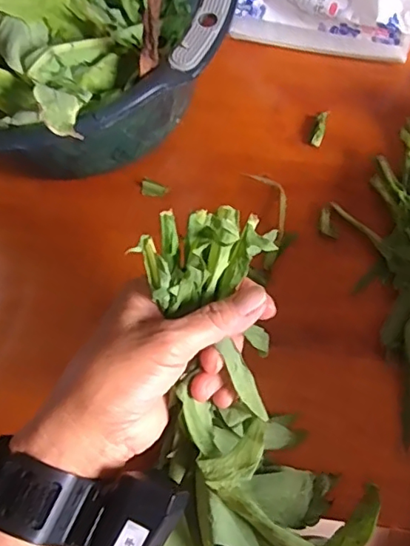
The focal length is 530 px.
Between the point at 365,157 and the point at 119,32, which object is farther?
the point at 365,157

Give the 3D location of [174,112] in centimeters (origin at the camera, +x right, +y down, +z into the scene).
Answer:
(-2.2, -12.5, 43.8)

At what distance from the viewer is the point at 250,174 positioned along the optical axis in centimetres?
44.2

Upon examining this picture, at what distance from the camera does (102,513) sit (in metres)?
0.273

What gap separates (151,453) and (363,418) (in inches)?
5.98

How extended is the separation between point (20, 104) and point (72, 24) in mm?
93

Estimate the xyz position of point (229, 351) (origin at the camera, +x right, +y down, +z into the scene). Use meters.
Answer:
(0.015, 0.046, 0.303)

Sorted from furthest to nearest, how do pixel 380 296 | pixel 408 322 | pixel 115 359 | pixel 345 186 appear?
1. pixel 345 186
2. pixel 380 296
3. pixel 408 322
4. pixel 115 359

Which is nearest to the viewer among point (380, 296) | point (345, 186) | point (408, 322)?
point (408, 322)

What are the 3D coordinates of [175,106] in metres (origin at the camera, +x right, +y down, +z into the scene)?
(-0.021, -0.128, 0.433)

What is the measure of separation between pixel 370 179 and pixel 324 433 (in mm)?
204

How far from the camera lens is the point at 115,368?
0.272 metres

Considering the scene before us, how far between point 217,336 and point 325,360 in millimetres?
124

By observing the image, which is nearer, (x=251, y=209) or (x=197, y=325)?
(x=197, y=325)

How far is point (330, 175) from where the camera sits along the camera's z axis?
16.96 inches

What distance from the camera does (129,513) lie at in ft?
0.874

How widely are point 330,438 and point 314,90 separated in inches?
11.56

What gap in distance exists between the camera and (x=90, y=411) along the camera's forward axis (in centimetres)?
27.1

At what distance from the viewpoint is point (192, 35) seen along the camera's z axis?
375 millimetres

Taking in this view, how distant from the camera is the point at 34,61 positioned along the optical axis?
349 mm

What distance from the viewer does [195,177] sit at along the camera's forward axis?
0.445m

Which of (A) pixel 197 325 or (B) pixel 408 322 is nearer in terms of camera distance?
(A) pixel 197 325

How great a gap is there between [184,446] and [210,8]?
0.289 m
